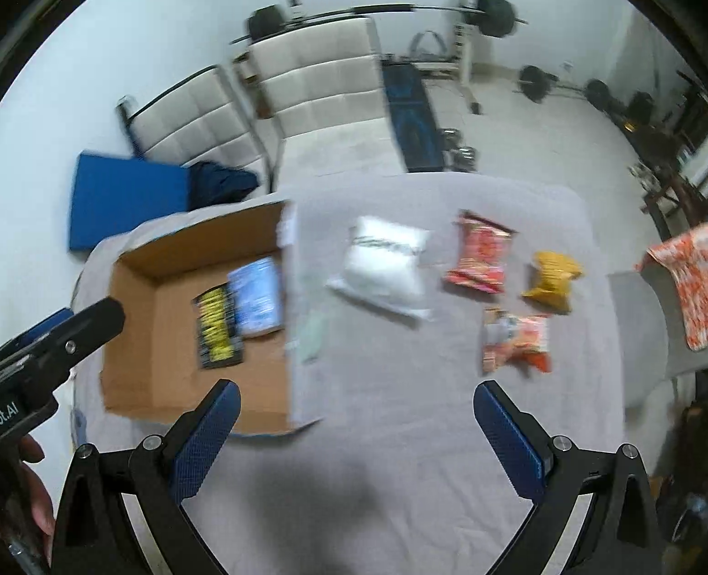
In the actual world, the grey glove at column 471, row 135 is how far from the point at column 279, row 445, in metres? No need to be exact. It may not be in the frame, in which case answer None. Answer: None
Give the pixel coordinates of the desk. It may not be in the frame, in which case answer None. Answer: column 404, row 448
